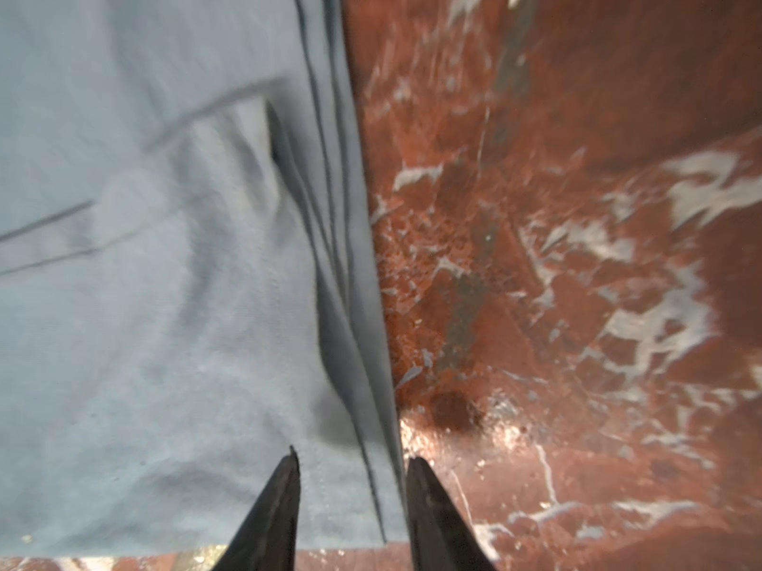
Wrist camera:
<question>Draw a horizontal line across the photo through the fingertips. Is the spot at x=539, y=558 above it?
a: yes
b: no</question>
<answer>b</answer>
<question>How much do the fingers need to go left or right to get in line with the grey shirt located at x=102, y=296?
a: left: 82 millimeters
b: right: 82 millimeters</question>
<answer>a</answer>
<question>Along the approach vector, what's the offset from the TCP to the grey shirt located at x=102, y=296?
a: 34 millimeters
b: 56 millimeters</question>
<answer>a</answer>
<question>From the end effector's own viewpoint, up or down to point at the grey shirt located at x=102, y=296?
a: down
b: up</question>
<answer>b</answer>
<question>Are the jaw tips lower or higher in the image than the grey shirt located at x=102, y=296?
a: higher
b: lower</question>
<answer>b</answer>
